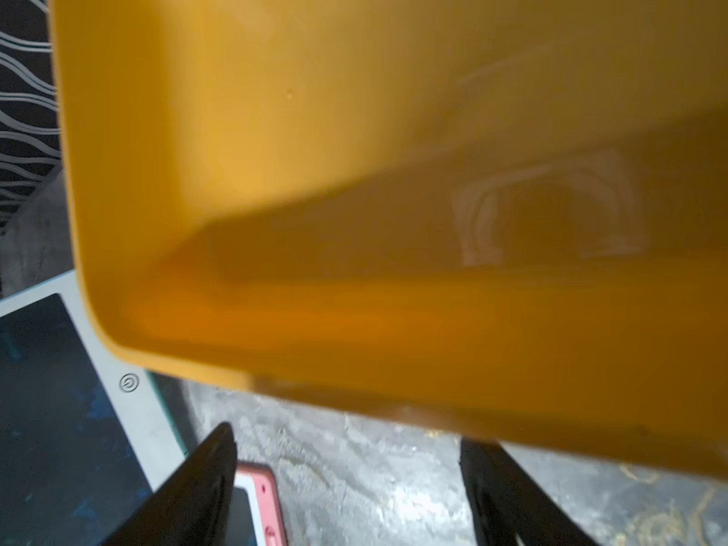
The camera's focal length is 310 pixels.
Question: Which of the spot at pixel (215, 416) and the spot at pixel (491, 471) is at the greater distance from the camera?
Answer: The spot at pixel (215, 416).

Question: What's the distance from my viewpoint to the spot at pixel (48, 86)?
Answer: About 27.0 centimeters.

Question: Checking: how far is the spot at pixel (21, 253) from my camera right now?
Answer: About 41.5 centimeters.

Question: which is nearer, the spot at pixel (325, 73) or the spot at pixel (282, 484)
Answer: The spot at pixel (325, 73).

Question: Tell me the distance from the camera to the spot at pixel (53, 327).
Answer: About 22.7 centimeters.

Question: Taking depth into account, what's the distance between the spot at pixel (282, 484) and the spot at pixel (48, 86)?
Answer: About 38.5 centimeters.

